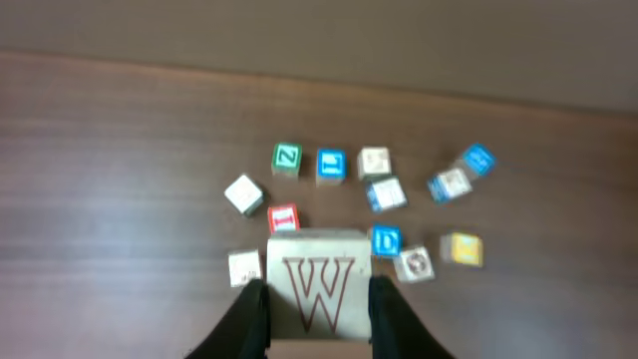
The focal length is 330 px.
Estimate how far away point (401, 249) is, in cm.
37.7
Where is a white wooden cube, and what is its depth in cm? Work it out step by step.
Location: (244, 194)
Endpoints: (233, 183), (257, 207)
Apparent size = √((257 − 233)² + (207 − 183)²) = 34 px
Actual size ≈ 3.7 cm
Distance = focal length × actual size ÷ apparent size = 330 × 3.7 ÷ 34 = 35.9 cm
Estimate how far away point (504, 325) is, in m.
0.36
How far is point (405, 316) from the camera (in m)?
0.07
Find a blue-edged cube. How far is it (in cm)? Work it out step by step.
Location: (331, 158)
Endpoints: (331, 149), (331, 183)
Apparent size = 183 − 149 = 34 px
Actual size ≈ 4.0 cm
Distance = focal length × actual size ÷ apparent size = 330 × 4.0 ÷ 34 = 38.8 cm
